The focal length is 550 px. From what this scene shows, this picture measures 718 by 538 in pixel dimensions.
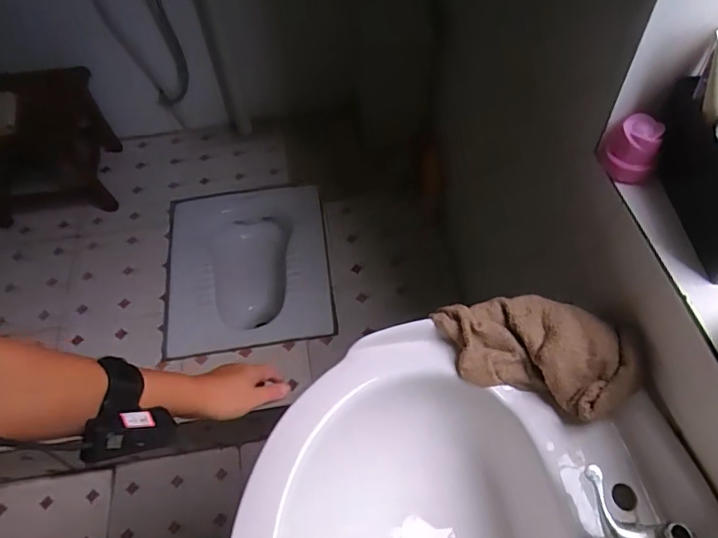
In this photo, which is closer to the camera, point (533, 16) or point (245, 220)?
point (533, 16)

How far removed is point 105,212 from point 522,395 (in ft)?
4.37

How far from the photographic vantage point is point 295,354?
1.35 metres

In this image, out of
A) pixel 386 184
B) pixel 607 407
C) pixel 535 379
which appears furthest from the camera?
pixel 386 184

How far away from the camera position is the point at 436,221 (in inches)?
60.00

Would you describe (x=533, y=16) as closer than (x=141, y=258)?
Yes

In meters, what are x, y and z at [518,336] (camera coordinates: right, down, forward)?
(0.182, 0.077, 0.617)

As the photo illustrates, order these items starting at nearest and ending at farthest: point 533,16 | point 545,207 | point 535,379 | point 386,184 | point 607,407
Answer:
point 607,407 → point 535,379 → point 533,16 → point 545,207 → point 386,184

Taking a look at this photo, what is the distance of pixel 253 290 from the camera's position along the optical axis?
163.0 centimetres

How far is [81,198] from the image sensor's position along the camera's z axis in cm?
156.5

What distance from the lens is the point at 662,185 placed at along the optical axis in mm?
587

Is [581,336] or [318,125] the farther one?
[318,125]

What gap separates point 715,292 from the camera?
0.50 meters

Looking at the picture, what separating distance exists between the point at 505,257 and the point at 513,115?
0.41m

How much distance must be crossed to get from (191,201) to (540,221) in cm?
97.5

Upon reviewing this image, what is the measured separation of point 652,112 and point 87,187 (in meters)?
1.50

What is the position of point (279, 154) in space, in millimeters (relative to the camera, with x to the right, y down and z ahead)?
(-226, -329, 1584)

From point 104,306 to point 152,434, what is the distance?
1.04 metres

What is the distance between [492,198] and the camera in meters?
1.42

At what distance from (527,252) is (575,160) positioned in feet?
0.94

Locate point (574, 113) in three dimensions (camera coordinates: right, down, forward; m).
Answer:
(0.478, -0.346, 1.200)

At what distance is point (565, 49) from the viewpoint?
106.0cm

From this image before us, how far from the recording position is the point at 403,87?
1.29 metres
